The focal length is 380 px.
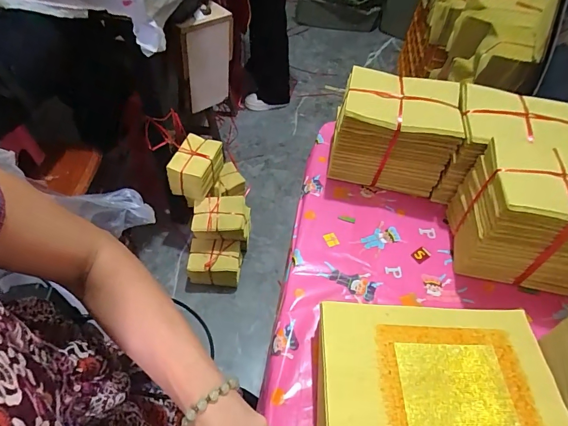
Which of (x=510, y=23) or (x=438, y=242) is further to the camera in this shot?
(x=510, y=23)

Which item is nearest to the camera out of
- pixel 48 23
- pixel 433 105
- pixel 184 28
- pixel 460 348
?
pixel 460 348

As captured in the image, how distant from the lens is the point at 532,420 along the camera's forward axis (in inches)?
14.00

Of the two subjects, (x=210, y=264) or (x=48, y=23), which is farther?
(x=210, y=264)

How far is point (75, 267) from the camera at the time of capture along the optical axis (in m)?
0.32

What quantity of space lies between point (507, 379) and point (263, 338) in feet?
2.92

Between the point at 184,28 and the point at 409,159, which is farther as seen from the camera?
the point at 184,28

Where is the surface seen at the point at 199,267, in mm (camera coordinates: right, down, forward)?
(-270, 174, 1200)

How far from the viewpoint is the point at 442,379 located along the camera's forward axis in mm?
374

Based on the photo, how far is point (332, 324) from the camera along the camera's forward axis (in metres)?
0.39

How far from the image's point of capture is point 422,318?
0.41 m

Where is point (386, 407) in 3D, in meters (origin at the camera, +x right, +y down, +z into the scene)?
(0.096, 0.182, 0.351)

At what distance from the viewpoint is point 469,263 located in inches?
18.90

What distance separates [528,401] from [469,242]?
0.581 feet

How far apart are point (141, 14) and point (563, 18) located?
105.7cm

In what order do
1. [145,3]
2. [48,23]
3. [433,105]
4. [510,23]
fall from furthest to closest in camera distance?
1. [510,23]
2. [48,23]
3. [145,3]
4. [433,105]

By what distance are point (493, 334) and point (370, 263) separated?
0.16 m

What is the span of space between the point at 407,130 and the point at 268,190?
112.5cm

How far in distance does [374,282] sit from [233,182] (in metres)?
1.01

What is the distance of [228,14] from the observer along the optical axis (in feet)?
3.81

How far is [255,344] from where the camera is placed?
46.89 inches

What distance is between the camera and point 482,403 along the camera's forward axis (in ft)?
1.19

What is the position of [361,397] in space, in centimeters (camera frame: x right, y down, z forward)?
(7.3, 17.3, 35.2)
